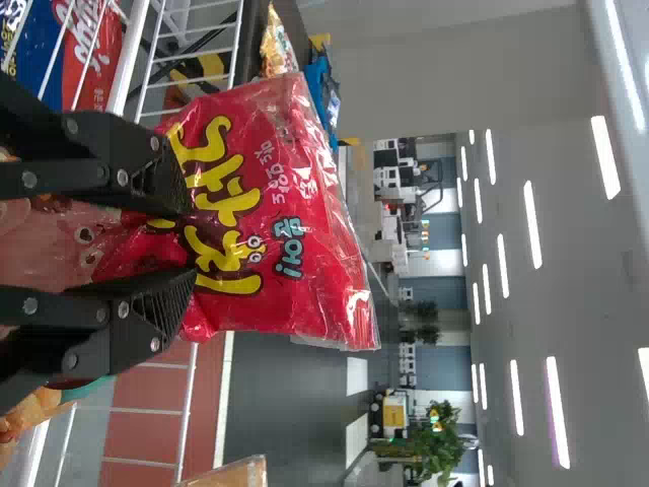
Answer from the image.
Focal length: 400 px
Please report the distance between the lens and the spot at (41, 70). 0.28 m.
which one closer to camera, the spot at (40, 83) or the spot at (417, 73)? The spot at (40, 83).
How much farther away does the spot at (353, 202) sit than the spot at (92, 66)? 5.84 m.
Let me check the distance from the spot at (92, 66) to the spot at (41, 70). 0.04 m.
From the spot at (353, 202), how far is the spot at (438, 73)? 4.32 m.
